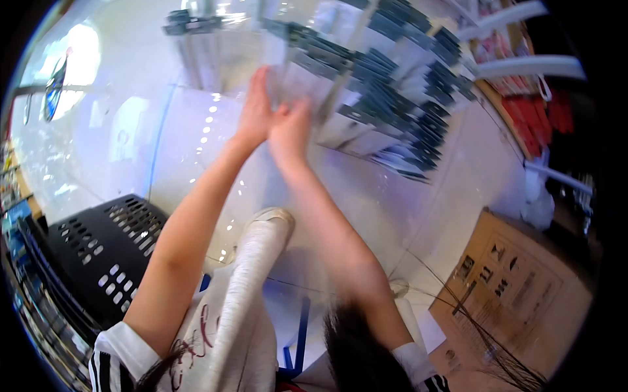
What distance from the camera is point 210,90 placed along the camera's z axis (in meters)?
0.366

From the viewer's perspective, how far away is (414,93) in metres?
0.288

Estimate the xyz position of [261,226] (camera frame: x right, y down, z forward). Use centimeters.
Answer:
(-5.7, 4.3, 27.8)

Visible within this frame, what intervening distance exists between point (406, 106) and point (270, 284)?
58.6 centimetres

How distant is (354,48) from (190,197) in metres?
0.305

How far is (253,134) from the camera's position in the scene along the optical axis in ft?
0.949

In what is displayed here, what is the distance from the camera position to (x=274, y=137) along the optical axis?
0.270 meters

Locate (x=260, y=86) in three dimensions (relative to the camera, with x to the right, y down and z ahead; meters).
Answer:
(-0.068, -0.178, 0.290)

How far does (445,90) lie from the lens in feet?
0.793

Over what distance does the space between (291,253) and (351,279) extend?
0.326m

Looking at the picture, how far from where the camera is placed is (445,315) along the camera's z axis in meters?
0.545

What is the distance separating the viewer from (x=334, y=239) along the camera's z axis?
240 mm

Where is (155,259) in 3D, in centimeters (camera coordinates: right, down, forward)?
(-17.7, 7.7, 18.6)

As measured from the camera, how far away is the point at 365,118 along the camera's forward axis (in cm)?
25.4

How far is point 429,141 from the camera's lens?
0.277 m
